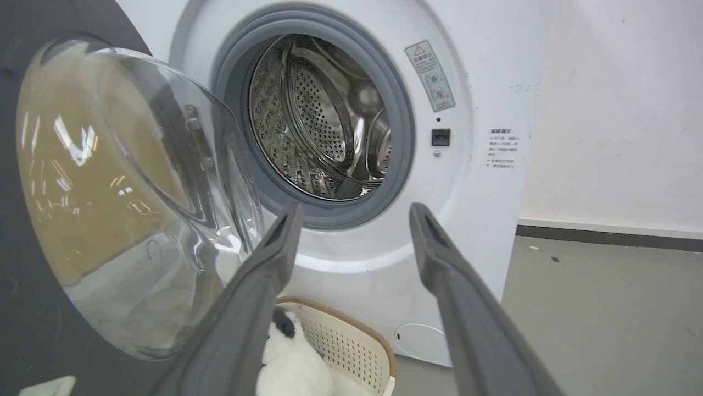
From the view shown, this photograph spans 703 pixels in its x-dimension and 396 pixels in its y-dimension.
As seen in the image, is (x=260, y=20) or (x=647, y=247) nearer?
(x=260, y=20)

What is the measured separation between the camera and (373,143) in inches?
30.13

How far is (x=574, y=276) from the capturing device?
708 mm

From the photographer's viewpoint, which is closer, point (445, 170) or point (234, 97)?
point (445, 170)

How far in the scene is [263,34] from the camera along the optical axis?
1.134 ft

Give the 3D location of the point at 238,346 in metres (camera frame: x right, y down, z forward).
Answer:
(-0.026, 0.034, 0.061)

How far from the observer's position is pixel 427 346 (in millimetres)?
506

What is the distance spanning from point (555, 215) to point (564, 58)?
44.0 cm

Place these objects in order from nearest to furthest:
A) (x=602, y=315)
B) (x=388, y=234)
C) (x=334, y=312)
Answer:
(x=388, y=234), (x=334, y=312), (x=602, y=315)

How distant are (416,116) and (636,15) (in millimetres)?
643

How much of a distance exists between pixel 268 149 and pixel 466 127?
490mm

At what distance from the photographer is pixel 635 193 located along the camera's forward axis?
0.698 m

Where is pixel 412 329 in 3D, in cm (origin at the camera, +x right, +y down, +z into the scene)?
(11.4, 24.7, 49.5)

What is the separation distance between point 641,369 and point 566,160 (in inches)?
19.63

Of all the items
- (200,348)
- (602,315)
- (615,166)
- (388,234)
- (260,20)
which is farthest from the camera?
(615,166)

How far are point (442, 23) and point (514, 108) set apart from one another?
11.4 cm

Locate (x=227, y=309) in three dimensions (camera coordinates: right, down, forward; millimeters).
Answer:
(-31, 28, 67)

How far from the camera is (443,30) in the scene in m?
0.274

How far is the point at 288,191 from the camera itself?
53.6 cm

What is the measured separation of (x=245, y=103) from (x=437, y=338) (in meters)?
0.547

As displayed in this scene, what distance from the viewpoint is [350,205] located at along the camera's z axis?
1.490 ft

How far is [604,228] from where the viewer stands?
0.766m

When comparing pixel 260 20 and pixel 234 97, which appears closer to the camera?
pixel 260 20
